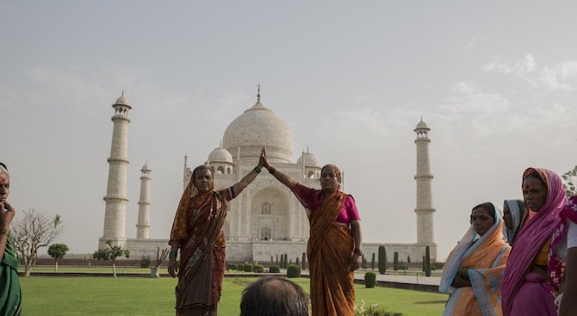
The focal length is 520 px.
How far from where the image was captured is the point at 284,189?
2967 cm

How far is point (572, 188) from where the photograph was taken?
16.7m

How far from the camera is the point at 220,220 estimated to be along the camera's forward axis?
366cm

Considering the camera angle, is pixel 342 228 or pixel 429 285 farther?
pixel 429 285

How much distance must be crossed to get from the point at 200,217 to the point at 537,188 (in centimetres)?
215

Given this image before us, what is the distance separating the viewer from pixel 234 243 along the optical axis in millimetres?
25734

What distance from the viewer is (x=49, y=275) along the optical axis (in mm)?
15086

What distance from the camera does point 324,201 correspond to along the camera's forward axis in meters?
3.68

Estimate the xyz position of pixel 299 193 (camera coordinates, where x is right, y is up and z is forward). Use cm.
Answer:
(8, -27, 392)

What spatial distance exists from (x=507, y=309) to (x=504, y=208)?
779 millimetres

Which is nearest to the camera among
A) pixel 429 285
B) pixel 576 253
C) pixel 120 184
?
pixel 576 253

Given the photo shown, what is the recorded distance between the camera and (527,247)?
245cm

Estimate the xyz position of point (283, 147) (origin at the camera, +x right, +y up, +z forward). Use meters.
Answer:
(-0.30, 0.65, 32.56)

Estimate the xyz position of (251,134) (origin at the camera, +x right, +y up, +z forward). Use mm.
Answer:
(-2324, 1443, 32250)

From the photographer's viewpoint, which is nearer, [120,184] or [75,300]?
[75,300]

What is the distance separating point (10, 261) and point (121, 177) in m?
23.9

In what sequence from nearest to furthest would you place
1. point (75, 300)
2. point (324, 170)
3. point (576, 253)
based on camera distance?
point (576, 253) → point (324, 170) → point (75, 300)

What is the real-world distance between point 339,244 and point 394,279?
11580mm

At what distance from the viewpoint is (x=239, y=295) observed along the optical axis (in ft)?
29.7

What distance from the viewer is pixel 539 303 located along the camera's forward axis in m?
2.38

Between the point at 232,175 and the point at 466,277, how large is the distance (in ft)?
84.6

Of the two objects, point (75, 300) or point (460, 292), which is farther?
point (75, 300)

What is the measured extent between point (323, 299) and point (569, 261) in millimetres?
1829
